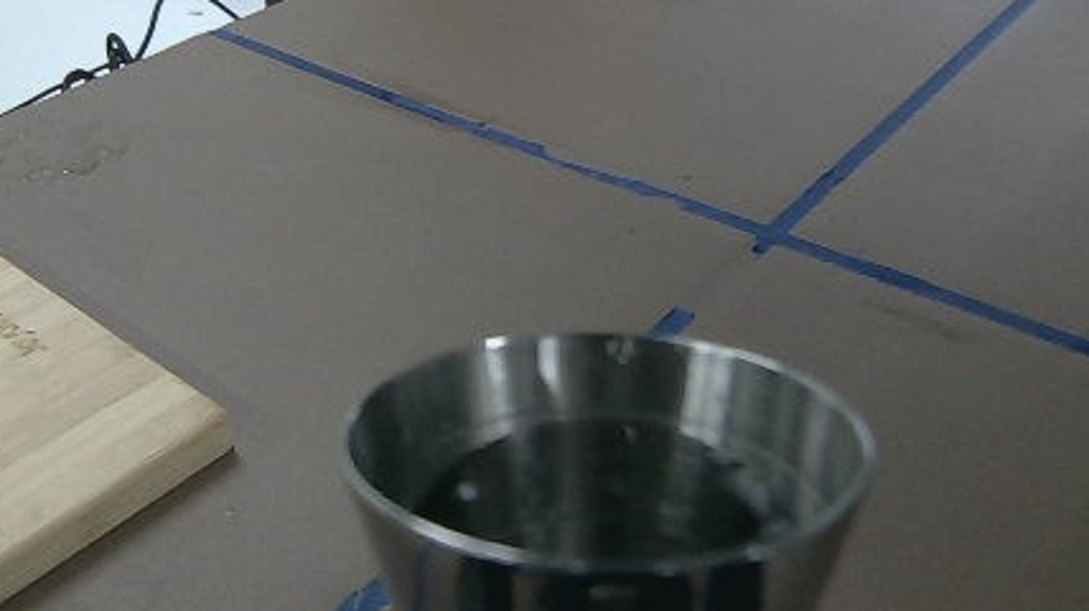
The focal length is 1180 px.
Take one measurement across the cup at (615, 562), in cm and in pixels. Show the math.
True span ≈ 3.8 cm
Edge pixels: (380, 562), (833, 562)
Span in the image = 833 - 380 = 453 px
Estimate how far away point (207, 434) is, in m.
0.414
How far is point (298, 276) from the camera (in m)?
0.519
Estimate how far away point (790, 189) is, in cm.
56.8
